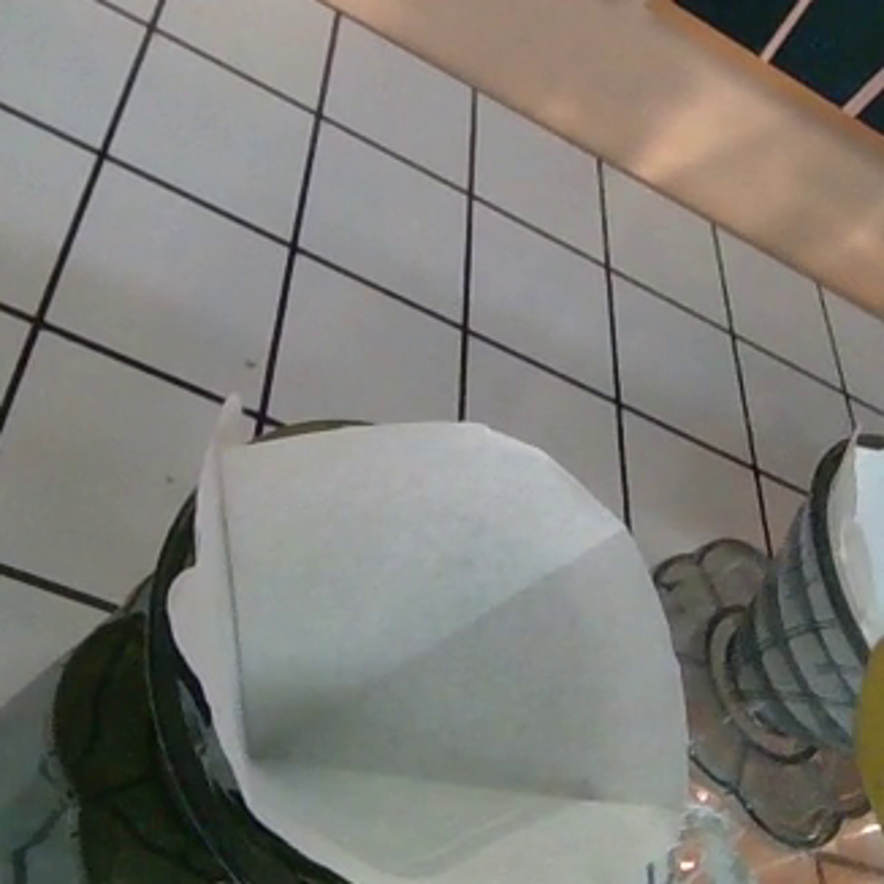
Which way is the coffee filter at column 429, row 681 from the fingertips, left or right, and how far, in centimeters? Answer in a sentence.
To line the gripper up with the coffee filter at column 429, row 681, it needs to move 2.3 centimeters to the right.
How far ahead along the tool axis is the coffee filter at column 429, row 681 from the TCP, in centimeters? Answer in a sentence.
The along-axis distance from the fingertips to the coffee filter at column 429, row 681 works out to 10.4 centimeters.
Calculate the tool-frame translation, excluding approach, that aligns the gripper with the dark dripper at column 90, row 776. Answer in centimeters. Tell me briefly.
It's 5.3 centimeters to the left and 13.3 centimeters down.
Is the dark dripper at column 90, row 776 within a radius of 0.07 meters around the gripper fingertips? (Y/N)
N
